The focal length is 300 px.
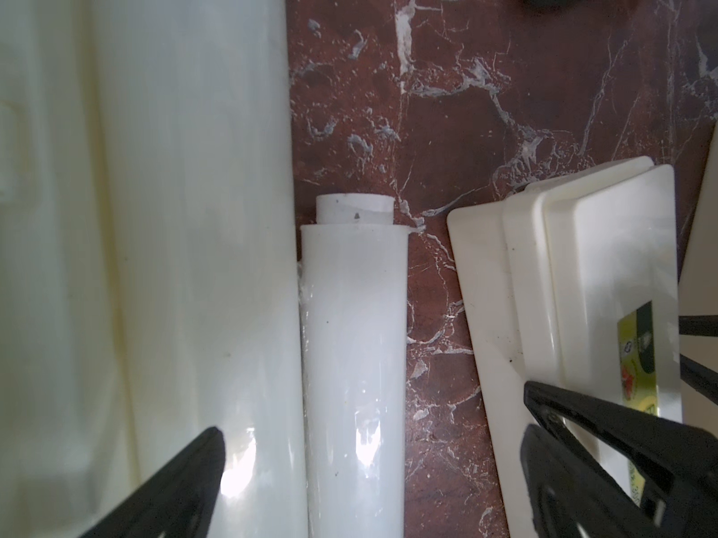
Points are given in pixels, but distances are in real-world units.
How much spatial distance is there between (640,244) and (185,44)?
20.7 centimetres

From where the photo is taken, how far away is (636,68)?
10.15 inches

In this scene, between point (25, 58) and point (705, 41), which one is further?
point (705, 41)

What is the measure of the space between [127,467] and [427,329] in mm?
166

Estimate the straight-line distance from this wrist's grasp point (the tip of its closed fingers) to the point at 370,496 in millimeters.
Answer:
77

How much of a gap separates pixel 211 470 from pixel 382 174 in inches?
6.27

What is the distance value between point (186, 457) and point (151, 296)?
5.1 cm

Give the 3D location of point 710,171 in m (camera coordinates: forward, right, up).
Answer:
(0.311, 0.383, 0.099)

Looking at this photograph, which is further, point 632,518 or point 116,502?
point 116,502

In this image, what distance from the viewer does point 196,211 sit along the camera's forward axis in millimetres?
105

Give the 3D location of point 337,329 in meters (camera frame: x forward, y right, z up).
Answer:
(0.140, -0.010, -0.026)

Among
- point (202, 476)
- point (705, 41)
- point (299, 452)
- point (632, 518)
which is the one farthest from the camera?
point (705, 41)

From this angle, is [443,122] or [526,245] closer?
[526,245]

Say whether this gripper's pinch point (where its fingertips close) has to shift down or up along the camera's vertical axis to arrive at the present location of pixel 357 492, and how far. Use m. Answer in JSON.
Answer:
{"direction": "down", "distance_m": 0.052}

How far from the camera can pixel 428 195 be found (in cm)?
20.1

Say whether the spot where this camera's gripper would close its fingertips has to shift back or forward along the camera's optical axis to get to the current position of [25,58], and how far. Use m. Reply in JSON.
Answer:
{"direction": "back", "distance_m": 0.018}

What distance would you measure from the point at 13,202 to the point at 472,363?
0.796 feet

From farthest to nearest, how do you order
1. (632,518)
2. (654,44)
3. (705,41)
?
1. (705,41)
2. (654,44)
3. (632,518)

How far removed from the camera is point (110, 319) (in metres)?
0.101

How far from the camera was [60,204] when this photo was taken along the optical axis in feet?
0.273

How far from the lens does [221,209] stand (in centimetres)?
10.8

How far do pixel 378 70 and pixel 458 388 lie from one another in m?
0.212

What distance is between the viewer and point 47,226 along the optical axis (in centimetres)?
8.0

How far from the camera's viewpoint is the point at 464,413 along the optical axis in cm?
22.9

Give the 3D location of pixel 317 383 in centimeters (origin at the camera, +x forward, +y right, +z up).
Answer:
(14.5, -1.9, -5.1)

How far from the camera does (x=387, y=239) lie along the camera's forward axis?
0.139 m

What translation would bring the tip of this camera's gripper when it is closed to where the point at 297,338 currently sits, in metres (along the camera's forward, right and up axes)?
(0.040, -0.031, 0.021)
